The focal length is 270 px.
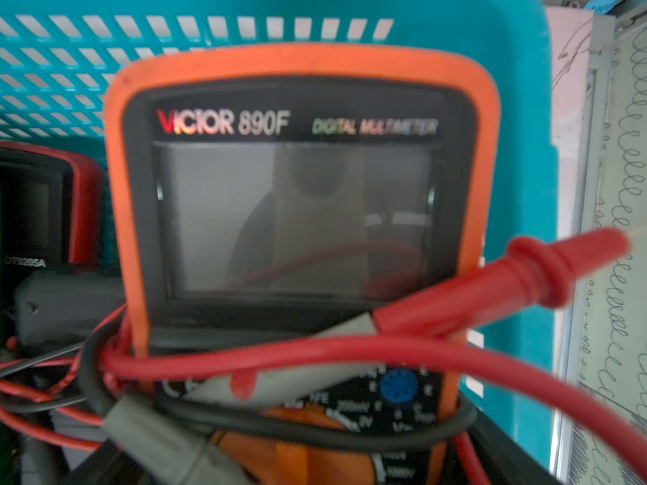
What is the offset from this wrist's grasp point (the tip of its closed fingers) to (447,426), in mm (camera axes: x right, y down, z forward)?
(36, -11, -30)

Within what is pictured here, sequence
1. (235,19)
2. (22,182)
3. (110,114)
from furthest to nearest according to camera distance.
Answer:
1. (22,182)
2. (235,19)
3. (110,114)

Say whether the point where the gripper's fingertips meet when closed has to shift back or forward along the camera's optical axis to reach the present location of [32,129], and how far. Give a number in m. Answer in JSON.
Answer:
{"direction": "forward", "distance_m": 0.046}

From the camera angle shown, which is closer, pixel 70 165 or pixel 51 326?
pixel 51 326

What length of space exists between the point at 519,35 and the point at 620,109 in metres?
0.274

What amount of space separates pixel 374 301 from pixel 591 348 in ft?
1.150

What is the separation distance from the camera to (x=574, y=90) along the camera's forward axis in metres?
0.226

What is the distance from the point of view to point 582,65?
0.225 metres

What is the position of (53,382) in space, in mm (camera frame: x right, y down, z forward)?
(-113, 54, 104)

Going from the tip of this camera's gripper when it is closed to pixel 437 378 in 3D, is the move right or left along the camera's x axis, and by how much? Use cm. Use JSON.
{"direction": "right", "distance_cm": 3.3}

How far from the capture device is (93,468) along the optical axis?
58 mm

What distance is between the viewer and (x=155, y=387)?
6.0cm

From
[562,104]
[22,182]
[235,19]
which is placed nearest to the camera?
[235,19]

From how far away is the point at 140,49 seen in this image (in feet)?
0.336

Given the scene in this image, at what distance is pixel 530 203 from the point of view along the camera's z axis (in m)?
0.105

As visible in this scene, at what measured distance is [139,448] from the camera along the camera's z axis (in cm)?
5.1

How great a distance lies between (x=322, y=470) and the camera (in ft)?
0.213

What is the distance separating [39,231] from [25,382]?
3.05 inches

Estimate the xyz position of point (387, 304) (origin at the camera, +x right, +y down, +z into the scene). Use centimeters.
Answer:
(1.4, 1.3, 6.4)

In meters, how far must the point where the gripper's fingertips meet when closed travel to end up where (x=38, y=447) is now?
0.118

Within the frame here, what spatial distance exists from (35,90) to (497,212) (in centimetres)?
21.0

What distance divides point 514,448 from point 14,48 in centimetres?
20.4

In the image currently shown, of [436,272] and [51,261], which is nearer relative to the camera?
[436,272]

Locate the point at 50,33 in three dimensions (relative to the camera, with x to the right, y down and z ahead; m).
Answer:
(-0.102, -0.073, 0.091)

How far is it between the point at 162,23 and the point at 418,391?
136 mm

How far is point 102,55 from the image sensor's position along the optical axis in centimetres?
10.3

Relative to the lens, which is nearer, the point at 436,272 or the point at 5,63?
the point at 436,272
